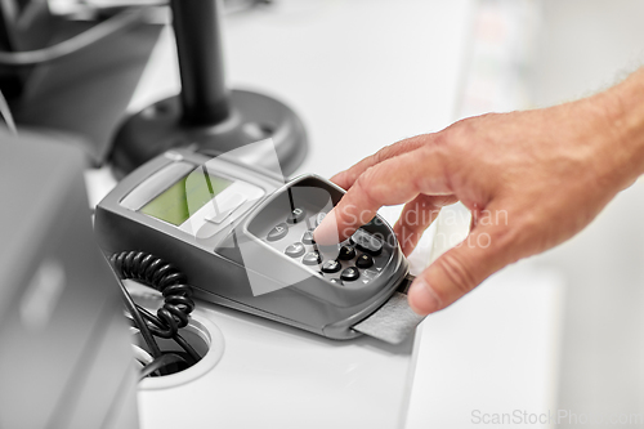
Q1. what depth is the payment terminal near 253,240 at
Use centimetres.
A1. Estimated at 53.9 cm.

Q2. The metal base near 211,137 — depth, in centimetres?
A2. Looks like 70.5 cm.

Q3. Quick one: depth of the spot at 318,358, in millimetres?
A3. Depth: 547 mm.

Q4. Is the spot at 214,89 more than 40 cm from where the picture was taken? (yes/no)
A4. yes

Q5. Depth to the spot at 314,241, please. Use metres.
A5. Close to 0.557 m.

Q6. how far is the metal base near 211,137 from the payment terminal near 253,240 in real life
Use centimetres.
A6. About 18.5 cm.

